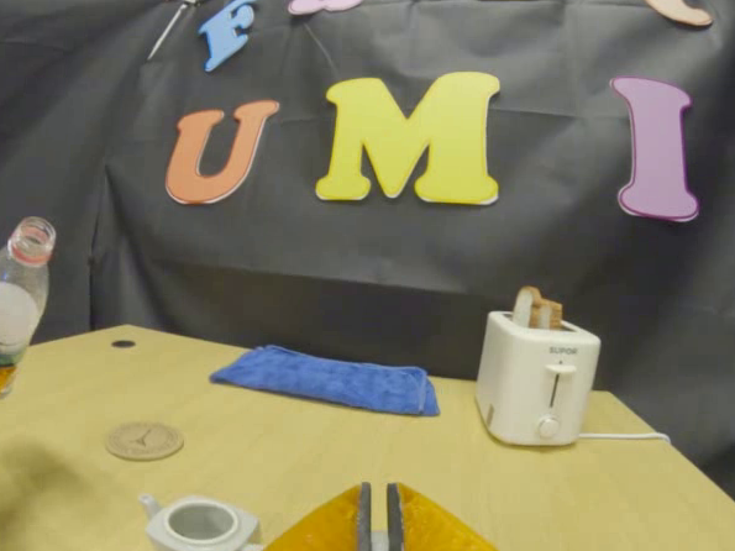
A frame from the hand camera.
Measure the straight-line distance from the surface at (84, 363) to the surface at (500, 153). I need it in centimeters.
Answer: around 87 centimeters
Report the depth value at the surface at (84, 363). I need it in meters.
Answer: around 0.57 meters
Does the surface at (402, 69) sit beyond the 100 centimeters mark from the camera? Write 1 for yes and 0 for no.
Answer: 0
